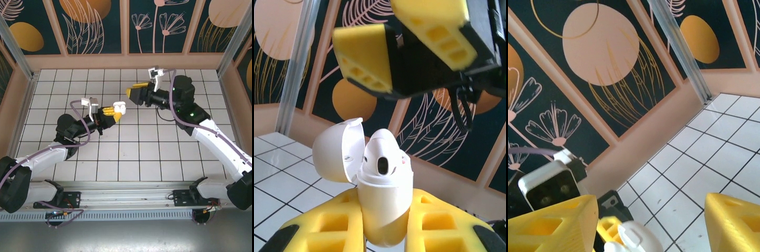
### How far from the camera would you say the lid at pixel 636,236 is? In m, please. Return JSON.
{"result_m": 0.139}

### Which is the far one, the aluminium post at pixel 680,47 or pixel 519,75? Return JSON.
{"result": "aluminium post at pixel 680,47"}

### what is distance of pixel 627,164 to the camera
In m, please. Return JSON.
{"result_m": 0.811}

### Less than 1.5 m from the camera: is that where pixel 575,63 is? Return JSON.
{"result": true}

### Give me the range from the camera to pixel 738,129. In m, please. Return JSON.
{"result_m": 0.607}

### Give an estimate of the distance between pixel 575,63 and the lid at pixel 636,236. In m, please. Return JSON.
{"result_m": 0.622}

